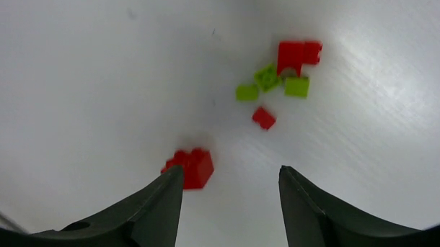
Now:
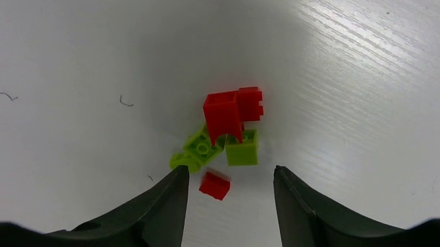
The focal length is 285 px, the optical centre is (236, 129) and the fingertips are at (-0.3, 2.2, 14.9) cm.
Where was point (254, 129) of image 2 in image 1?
[309, 75]
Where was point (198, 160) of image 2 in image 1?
[260, 88]
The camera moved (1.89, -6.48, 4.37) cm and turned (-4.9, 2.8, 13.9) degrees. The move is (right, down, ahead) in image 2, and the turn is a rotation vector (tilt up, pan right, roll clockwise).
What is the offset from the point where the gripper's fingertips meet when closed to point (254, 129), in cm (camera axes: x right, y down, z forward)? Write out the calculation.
Match in image 1: (309, 75)
Lens distortion: small
Corrected for the turn = (309, 75) rotated by (4.9, -2.8, -13.9) degrees = (278, 36)
Disparity in y = 36 - 129 = -93 px
Pixels from centre = 36 - 129 = -93 px
Depth = (focal length * move down - pixels from centre * move ahead) / disparity = (285 * (-6.48) - (-93) * 4.37) / (-93) = (-1846.8 - (-406.41)) / (-93) = -1440.39 / (-93) = 15.5 cm
Right of the camera = (x - centre x) * depth / focal length = (254 - 236) * 15.5 / 285 = 1.0 cm
Down from the camera = (y - centre y) * depth / focal length = (129 - 129) * 15.5 / 285 = 0.0 cm
Offset = (right, down, depth) - fingertips = (1.0, 0.0, 15.5) - (-0.3, 2.2, 14.9) = (1.3, -2.2, 0.6) cm
Between the fingers? no
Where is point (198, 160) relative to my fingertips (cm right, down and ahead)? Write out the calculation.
Match in image 1: (260, 88)
Lens distortion: small
Corrected for the turn = (260, 88) rotated by (4.9, -2.8, -13.9) degrees = (233, 60)
Disparity in y = 60 - 160 = -100 px
Pixels from centre = 60 - 129 = -69 px
Depth = (focal length * move down - pixels from centre * move ahead) / disparity = (285 * (-6.48) - (-69) * 4.37) / (-100) = (-1846.8 - (-301.53)) / (-100) = -1545.27 / (-100) = 15.5 cm
Right of the camera = (x - centre x) * depth / focal length = (198 - 236) * 15.5 / 285 = -2.1 cm
Down from the camera = (y - centre y) * depth / focal length = (160 - 129) * 15.5 / 285 = 1.7 cm
Offset = (right, down, depth) - fingertips = (-2.1, 1.7, 15.5) - (-0.3, 2.2, 14.9) = (-1.8, -0.5, 0.6) cm
Between the fingers? maybe
